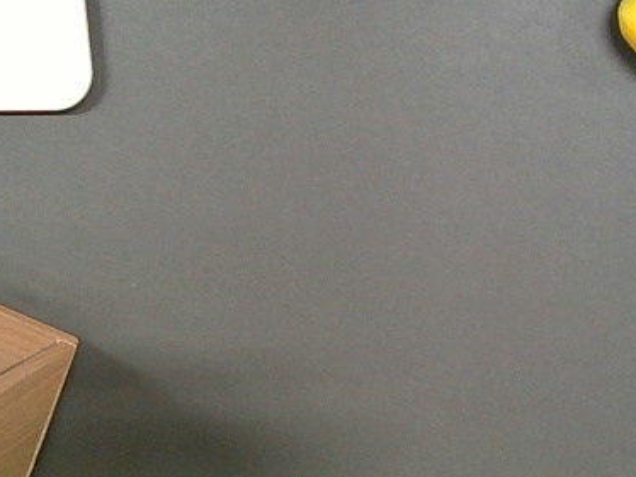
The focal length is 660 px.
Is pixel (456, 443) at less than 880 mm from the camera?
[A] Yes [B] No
A
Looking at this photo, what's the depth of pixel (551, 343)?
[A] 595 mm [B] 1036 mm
A
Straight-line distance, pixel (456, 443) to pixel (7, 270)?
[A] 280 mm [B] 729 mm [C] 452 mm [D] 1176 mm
C
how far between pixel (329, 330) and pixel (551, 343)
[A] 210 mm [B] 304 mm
A
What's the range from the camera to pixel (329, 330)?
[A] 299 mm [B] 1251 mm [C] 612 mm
C
